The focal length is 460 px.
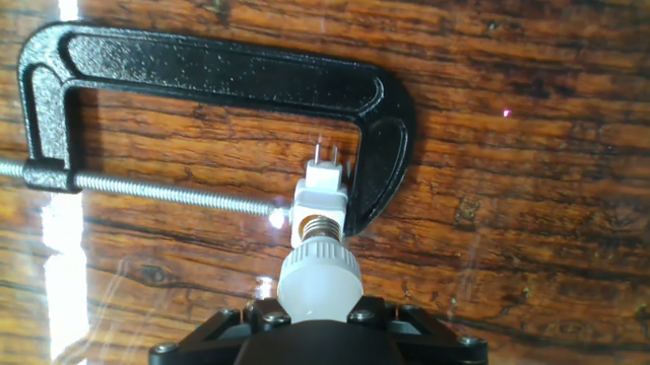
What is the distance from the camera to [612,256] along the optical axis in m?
0.39

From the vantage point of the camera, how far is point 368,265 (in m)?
0.41

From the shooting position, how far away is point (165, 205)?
39.4cm

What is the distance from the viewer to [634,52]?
1.047 feet

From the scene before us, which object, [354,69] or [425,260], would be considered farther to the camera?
[425,260]

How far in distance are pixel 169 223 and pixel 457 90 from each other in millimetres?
264

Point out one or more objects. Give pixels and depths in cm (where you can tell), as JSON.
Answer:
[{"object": "light bulb", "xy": [320, 282]}, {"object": "white socket block", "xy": [321, 195], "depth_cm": 35.3}, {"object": "black C-clamp", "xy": [381, 122], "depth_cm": 33.7}]

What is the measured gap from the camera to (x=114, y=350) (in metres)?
0.47

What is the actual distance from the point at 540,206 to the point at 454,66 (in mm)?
139

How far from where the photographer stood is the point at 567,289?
0.41 meters

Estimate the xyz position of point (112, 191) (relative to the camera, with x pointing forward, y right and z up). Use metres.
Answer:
(0.365, -0.171, -0.010)

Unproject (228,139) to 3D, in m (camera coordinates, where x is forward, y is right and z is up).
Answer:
(0.365, -0.080, 0.031)

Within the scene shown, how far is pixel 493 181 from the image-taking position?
368 millimetres

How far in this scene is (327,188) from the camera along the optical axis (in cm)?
35.6

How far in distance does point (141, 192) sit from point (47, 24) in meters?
0.14

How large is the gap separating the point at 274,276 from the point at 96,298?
0.578 feet

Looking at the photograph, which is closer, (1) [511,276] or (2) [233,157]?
(2) [233,157]

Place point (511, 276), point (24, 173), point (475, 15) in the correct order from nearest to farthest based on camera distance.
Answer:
1. point (475, 15)
2. point (24, 173)
3. point (511, 276)
